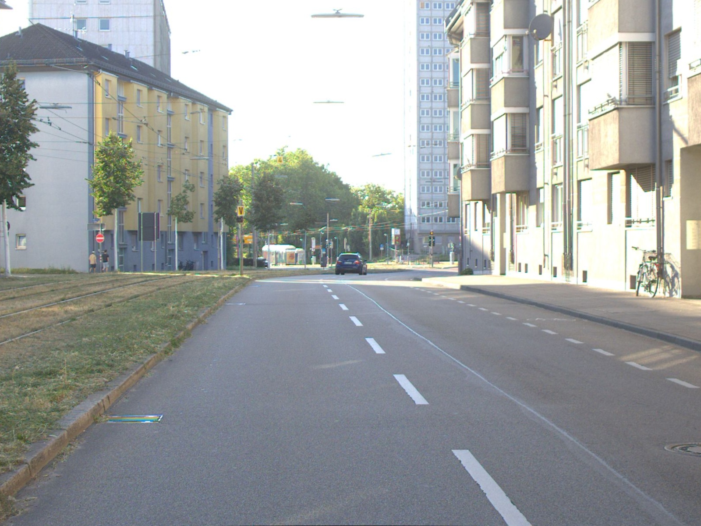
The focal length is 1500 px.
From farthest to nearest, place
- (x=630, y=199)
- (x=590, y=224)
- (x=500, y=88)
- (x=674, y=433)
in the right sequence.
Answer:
(x=500, y=88) → (x=590, y=224) → (x=630, y=199) → (x=674, y=433)

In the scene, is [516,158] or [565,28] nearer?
[565,28]

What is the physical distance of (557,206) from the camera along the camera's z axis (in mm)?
49077

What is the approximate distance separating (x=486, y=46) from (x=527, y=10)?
10403 mm

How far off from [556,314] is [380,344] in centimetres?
891

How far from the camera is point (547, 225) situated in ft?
169

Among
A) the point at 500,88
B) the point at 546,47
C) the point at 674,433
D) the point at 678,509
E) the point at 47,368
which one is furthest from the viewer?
the point at 500,88

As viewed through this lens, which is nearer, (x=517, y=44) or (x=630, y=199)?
(x=630, y=199)

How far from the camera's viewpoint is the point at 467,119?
257 feet

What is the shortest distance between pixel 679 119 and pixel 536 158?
19.9 m

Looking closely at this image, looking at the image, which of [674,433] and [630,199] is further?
[630,199]

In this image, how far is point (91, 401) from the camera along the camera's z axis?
13.0m

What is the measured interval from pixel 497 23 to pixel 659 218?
29603 mm

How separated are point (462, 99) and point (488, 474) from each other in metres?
69.6

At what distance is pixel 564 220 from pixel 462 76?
1233 inches

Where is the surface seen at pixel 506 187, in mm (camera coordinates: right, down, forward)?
(5756, -2774, 55535)

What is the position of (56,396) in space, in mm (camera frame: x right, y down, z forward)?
(-2463, 1112, 12564)

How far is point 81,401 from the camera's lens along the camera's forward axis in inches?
511

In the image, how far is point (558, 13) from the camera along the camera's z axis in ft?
156

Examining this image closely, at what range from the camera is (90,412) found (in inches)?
476

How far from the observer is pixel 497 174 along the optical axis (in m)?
63.0

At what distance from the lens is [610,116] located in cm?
3593

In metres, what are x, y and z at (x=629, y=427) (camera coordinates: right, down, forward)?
(2.23, 1.30, 11.98)
